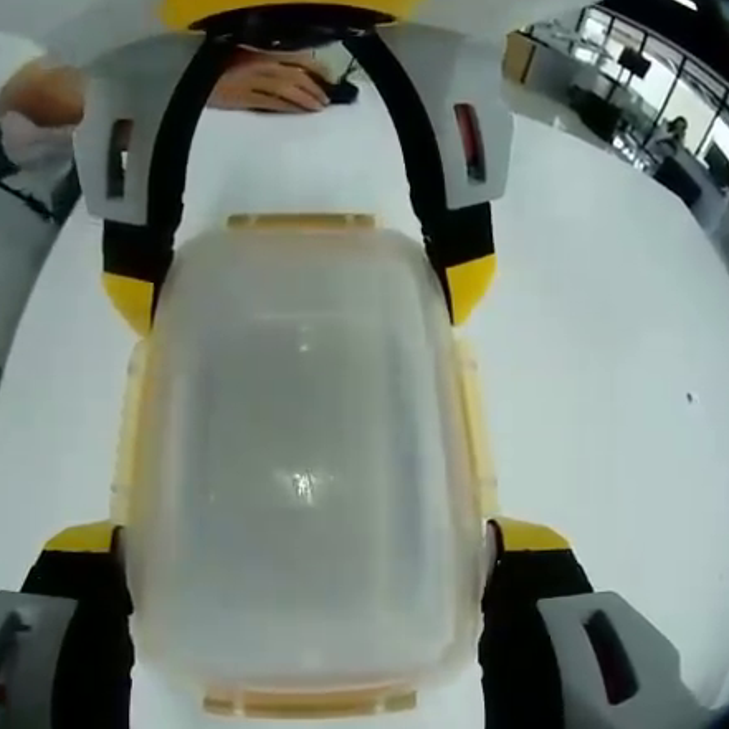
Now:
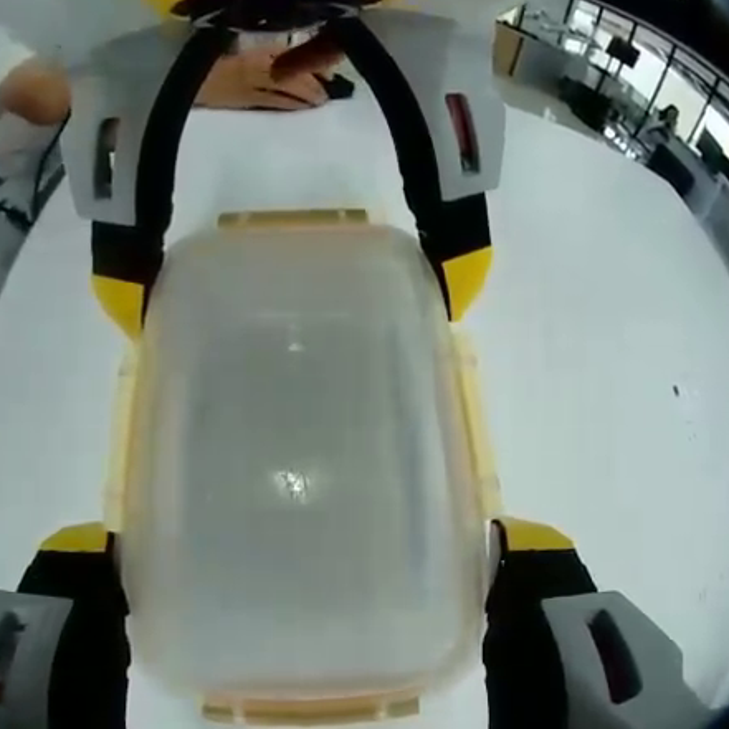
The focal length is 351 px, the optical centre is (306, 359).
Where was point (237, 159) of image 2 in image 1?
[248, 161]
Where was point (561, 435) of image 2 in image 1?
[566, 431]
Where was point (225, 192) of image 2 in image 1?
[235, 194]
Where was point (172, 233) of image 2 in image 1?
[182, 233]
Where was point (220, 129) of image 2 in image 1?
[229, 131]
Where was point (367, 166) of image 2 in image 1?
[377, 172]
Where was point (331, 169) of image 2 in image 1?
[343, 174]
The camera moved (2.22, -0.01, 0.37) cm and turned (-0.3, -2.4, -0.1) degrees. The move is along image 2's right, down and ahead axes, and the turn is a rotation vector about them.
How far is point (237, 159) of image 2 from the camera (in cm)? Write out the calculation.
Match in image 1: (248, 161)
Lens distortion: too large to triangulate
Depth ~ 27.6 cm
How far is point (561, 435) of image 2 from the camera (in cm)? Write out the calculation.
Match in image 1: (566, 431)
Lens distortion: too large to triangulate
Depth ~ 17.0 cm
